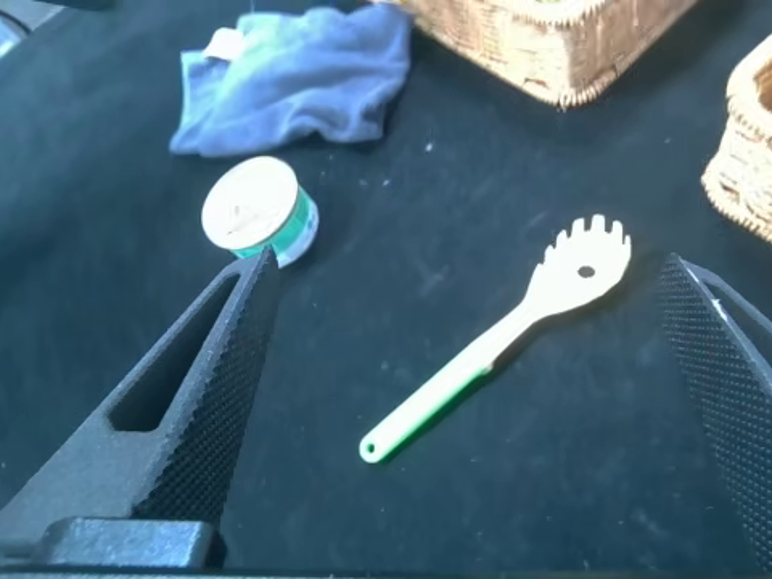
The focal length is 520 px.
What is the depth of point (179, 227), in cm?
38.2
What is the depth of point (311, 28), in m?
0.39
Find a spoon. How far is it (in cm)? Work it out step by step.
Position in the image: (499, 348)
Edges: (398, 448), (621, 225)
Apparent size = sqrt((621 - 398)^2 + (448 - 225)^2) = 315 px
Physical size ≈ 16.5 cm
Depth = focal length * physical size / apparent size = 520 * 16.5 / 315 = 27.2 cm
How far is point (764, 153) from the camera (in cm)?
22.6
